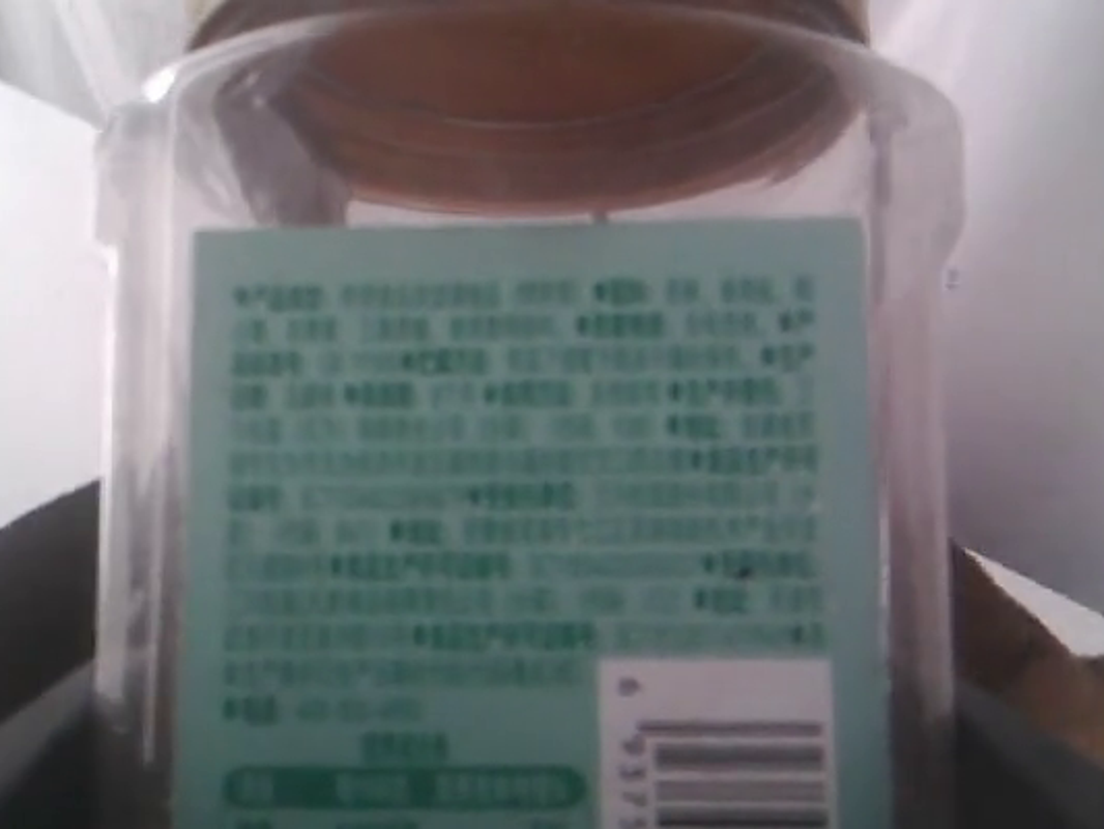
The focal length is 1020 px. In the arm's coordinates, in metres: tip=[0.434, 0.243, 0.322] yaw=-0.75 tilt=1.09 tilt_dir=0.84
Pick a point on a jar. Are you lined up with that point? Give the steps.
Jar: at (527, 415)
Where the gripper would land if it went straight down: (498, 724)
Error right in the image ≈ 0.003 m
Error up in the image ≈ -0.006 m, ignoring height (the point only appears above the landing spot because of the viewpoint)
Image right, in the arm's axes = (cos(yaw), sin(yaw)) = (cos(-0.75), sin(-0.75)) = (0.732, -0.682)
Image up, in the arm's axes = (-sin(yaw), cos(yaw)) = (0.682, 0.732)
Move = error right × image right + error up × image up = 0.003 × (0.732, -0.682) + (-0.006) × (0.682, 0.732) = (-0.002, -0.006) m
New position = tip + move = (0.434, 0.243) + (-0.002, -0.006) = (0.432, 0.237) m
Distance to move = √((-0.002)² + (-0.006)²) = 0.006 m
Lined up (within 0.02 m)? 0.006 < 0.02, so yes
